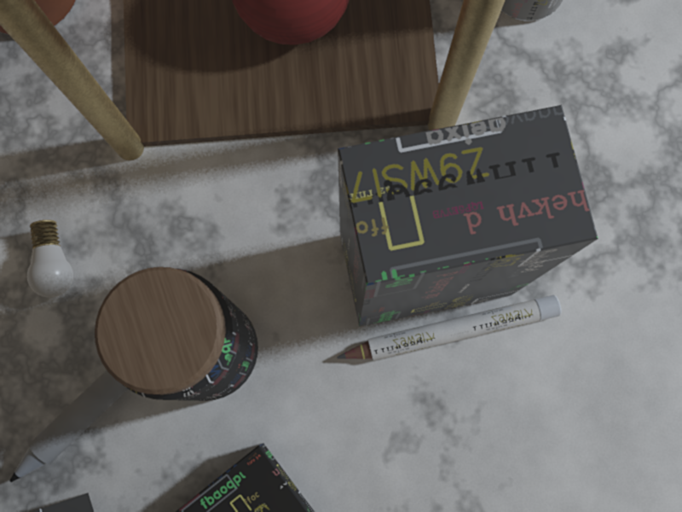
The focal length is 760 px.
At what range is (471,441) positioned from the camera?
475 millimetres

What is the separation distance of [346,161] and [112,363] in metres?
0.141

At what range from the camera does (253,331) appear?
18.50 inches

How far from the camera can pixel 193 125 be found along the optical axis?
506 millimetres

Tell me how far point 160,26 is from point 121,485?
30.2cm

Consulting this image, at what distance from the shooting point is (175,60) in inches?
20.29

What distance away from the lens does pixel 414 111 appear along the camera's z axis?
1.665ft

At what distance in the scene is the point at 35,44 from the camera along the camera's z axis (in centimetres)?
34.7

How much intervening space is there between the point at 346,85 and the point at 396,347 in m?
0.178

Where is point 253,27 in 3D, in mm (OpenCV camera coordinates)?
(-55, -144, 482)

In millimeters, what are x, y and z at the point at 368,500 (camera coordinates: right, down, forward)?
(17, 150, 469)

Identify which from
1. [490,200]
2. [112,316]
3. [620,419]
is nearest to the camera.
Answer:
[490,200]

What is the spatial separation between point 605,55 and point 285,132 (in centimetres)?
22.6

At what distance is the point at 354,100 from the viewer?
509mm

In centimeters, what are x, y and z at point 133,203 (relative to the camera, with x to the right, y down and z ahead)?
(-13.7, -3.5, 50.5)

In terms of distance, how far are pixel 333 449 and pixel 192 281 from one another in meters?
0.173

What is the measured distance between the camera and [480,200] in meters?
0.325

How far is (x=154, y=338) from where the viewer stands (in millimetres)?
352

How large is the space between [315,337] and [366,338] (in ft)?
0.105

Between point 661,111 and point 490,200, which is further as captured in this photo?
point 661,111

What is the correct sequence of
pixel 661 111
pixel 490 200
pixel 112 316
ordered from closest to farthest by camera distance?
pixel 490 200, pixel 112 316, pixel 661 111

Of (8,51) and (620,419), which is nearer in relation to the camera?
(620,419)
